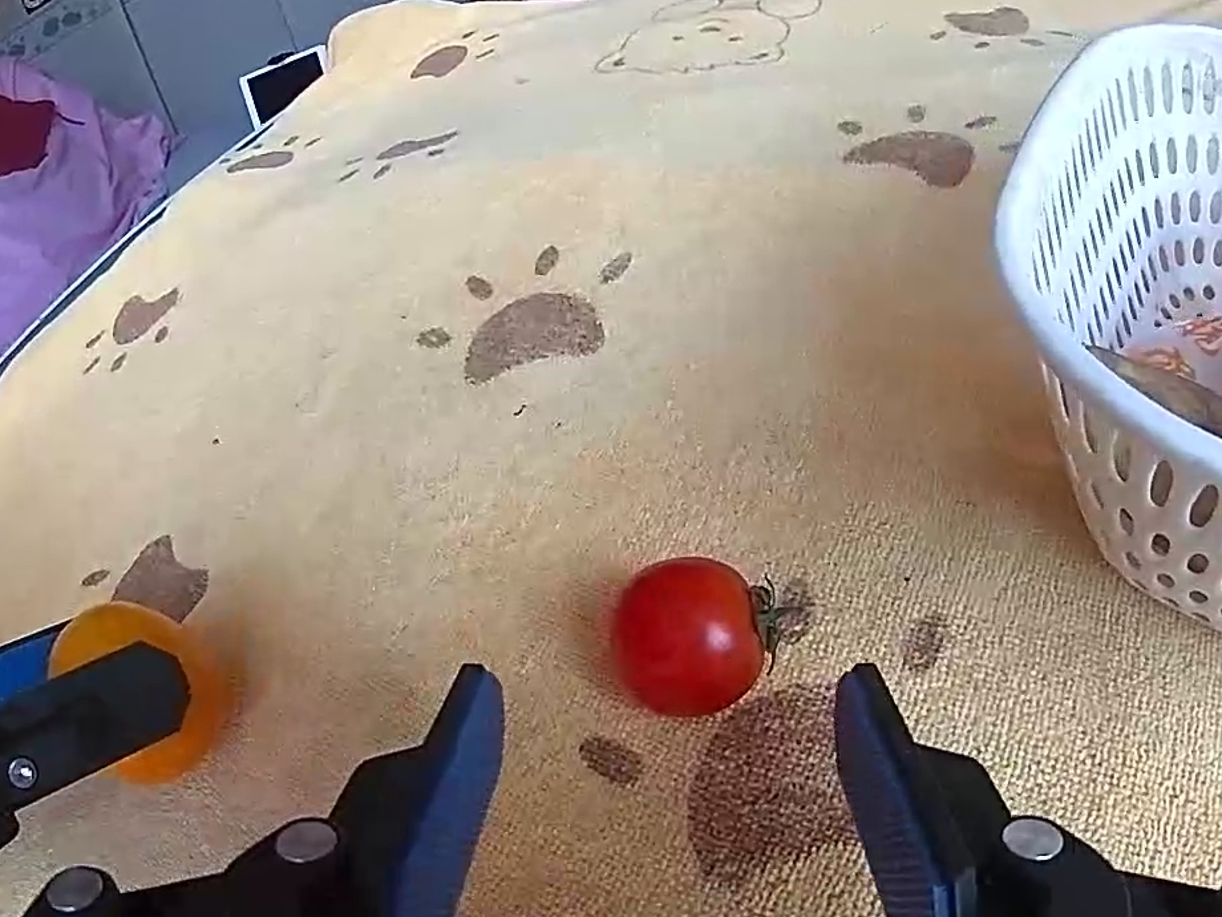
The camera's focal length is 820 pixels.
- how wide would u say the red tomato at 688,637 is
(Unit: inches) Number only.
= 1.1
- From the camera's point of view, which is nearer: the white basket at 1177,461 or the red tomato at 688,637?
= white basket
